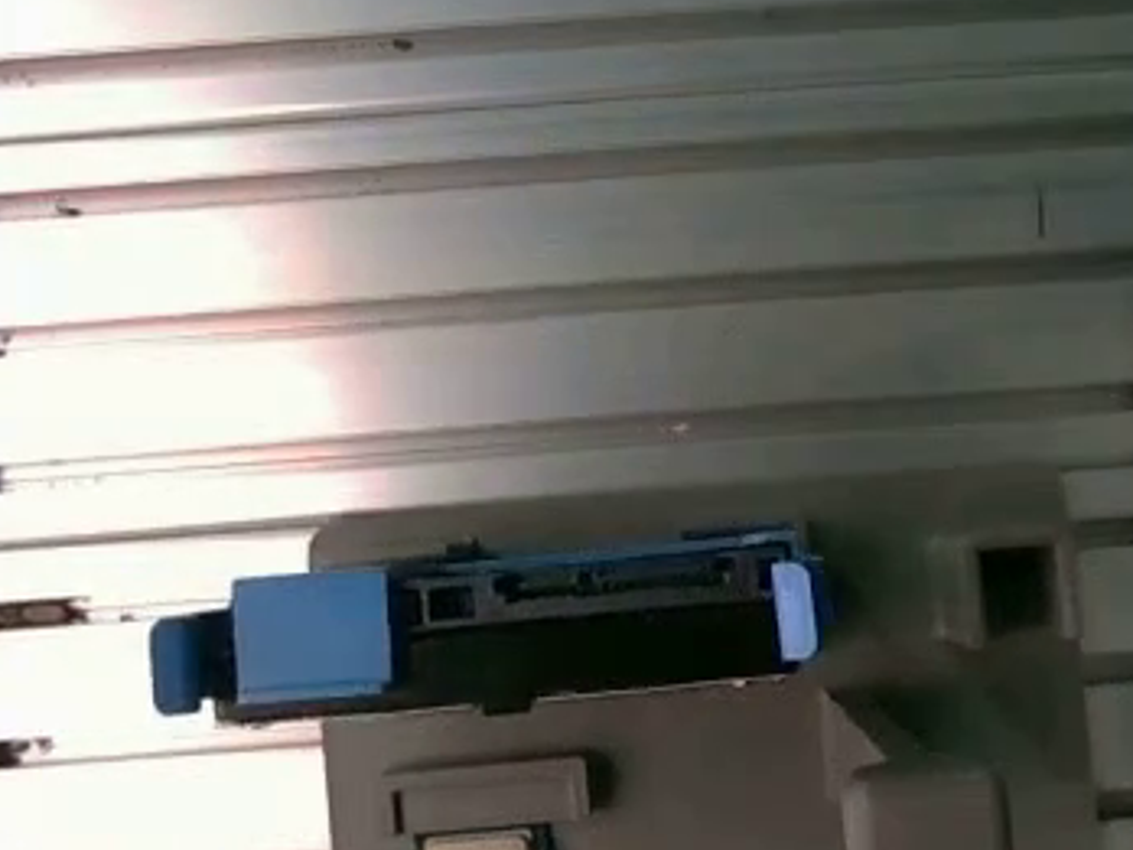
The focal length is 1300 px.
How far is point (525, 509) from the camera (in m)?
0.376
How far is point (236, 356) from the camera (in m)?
0.378
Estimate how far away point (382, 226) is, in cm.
38.1
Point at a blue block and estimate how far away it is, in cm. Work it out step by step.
Pixel: (307, 630)
Edges: (237, 642), (393, 630)
Size in pixels = √((393 − 237)² + (642 − 630)²) = 156 px
Actual size ≈ 2.6 cm
Depth = focal length × actual size / size in pixels = 1300 × 2.6 / 156 = 21.7 cm
